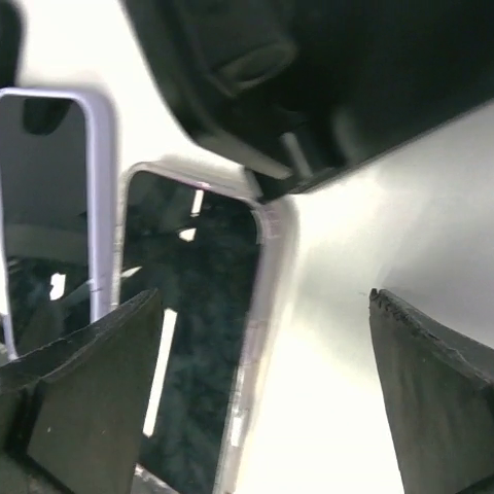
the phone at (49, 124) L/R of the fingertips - Left.
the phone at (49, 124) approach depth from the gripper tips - 9 centimeters.
